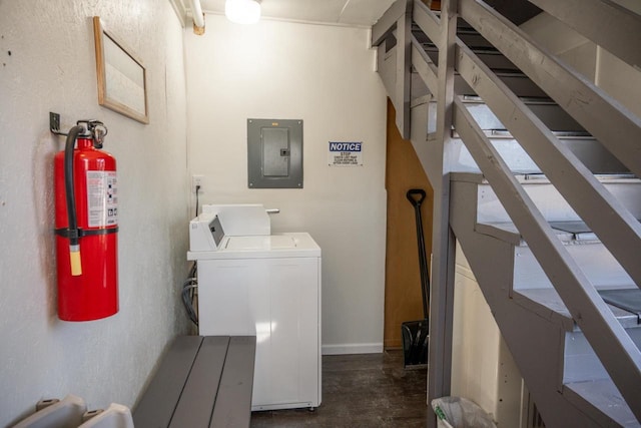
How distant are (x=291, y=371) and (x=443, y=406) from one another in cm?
87

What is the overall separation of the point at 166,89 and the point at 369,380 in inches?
89.8

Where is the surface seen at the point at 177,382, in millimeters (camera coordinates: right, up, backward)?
(-632, -745, -1600)

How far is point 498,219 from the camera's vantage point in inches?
54.7

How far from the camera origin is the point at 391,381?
253cm

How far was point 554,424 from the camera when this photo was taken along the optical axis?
100 cm

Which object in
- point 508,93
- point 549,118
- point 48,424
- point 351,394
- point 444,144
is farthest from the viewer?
point 351,394

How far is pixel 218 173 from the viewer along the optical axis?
2697 mm

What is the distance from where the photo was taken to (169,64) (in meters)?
2.11

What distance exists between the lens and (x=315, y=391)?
7.04 ft

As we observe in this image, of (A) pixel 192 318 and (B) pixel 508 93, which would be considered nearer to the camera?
(B) pixel 508 93

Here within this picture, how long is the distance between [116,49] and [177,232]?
1.21 meters

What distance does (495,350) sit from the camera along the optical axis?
60.7 inches

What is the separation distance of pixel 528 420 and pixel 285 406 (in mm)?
1276

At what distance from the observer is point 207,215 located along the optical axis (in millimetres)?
2252

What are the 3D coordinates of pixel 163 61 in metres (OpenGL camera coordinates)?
(-0.85, 0.83, -1.97)

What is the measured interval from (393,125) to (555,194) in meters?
1.62

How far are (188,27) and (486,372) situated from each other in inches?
110

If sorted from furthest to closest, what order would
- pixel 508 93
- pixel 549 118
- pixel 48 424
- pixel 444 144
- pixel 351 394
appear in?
pixel 351 394 > pixel 549 118 > pixel 444 144 > pixel 508 93 > pixel 48 424

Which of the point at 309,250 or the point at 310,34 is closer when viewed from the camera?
the point at 309,250

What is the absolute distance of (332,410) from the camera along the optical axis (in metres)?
2.20

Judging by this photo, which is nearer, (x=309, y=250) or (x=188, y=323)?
(x=309, y=250)

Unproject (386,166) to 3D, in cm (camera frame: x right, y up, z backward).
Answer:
(53, 38, -290)
